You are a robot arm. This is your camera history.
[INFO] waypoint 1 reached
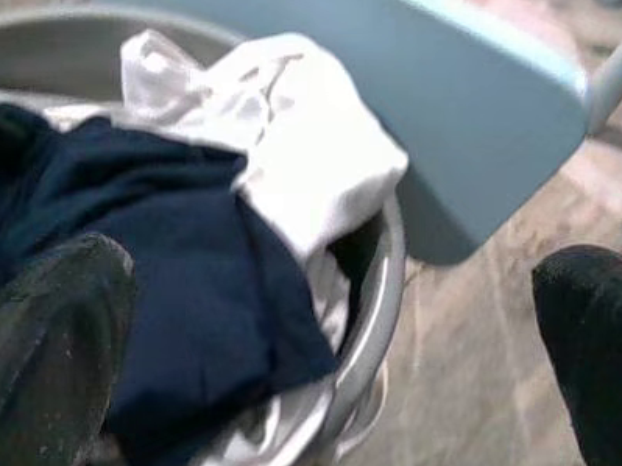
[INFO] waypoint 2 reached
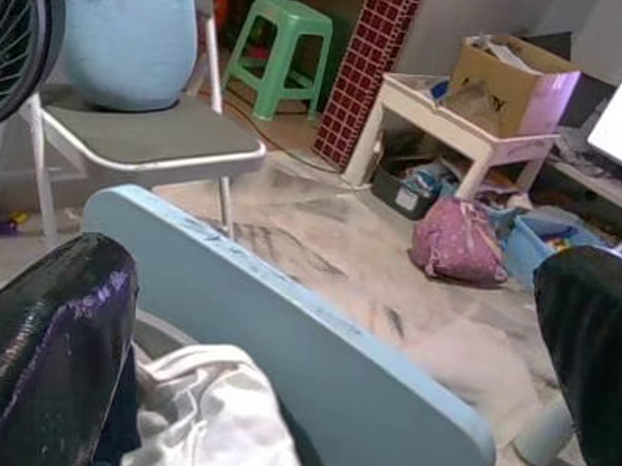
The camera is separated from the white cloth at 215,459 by 38 cm.
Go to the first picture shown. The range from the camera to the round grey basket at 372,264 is 36 cm.
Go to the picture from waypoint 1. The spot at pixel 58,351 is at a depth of 7 cm.
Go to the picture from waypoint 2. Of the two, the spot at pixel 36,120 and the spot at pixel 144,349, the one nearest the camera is the spot at pixel 144,349.
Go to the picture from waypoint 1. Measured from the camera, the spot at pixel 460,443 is 96 cm away.
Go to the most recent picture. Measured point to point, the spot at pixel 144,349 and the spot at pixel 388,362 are 19 cm apart.
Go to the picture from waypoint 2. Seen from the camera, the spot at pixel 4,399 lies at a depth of 6 cm.
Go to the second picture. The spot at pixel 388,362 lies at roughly 45 cm from the camera.
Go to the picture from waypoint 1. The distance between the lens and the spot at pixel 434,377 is 101 cm.
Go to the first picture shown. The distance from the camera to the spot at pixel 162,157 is 33 cm.
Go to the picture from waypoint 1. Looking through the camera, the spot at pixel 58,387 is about 7 cm away.
